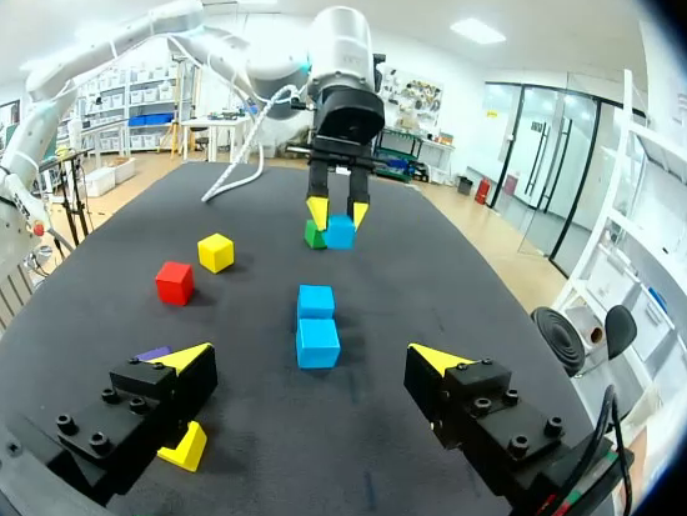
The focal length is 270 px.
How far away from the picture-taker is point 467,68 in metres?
3.49

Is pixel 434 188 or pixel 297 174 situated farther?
pixel 434 188

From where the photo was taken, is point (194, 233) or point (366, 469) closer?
point (366, 469)

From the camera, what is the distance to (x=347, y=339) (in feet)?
0.79

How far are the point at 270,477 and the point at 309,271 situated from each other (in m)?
0.23

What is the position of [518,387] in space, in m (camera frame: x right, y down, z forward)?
(0.193, 0.139, 0.213)

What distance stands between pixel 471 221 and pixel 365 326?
10.733 feet

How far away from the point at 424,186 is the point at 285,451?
428.8cm

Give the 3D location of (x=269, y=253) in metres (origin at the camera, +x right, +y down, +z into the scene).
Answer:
(-0.095, -0.006, 0.330)

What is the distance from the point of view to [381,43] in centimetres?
323.9

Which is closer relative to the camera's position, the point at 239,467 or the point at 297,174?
the point at 239,467

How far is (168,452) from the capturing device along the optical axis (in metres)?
0.09

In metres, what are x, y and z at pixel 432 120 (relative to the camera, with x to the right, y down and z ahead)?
(1.641, -2.427, 4.067)

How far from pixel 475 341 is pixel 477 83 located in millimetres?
5312

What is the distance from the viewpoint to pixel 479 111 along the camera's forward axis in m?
3.97

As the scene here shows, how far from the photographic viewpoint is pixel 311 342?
0.19m

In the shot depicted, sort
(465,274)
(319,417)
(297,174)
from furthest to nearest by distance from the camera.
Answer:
(297,174), (465,274), (319,417)

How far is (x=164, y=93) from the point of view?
2960mm

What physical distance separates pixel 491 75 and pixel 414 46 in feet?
5.18

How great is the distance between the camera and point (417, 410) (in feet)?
0.61

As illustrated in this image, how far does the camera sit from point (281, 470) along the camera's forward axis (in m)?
0.13

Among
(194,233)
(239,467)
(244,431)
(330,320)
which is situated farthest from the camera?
(194,233)

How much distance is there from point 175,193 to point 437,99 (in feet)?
15.72
